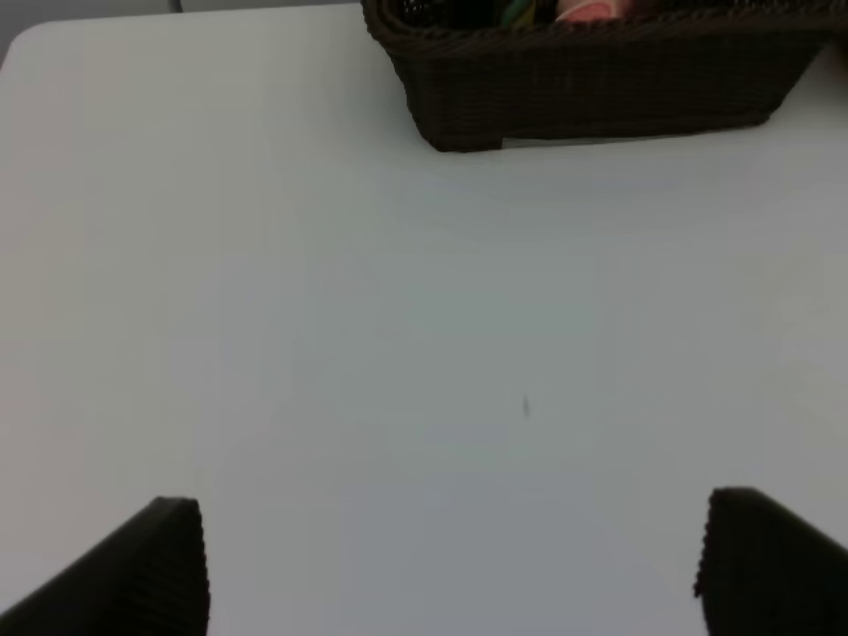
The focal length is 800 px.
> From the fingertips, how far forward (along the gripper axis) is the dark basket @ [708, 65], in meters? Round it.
0.39 m
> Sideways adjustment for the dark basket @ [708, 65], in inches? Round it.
right: 6 in
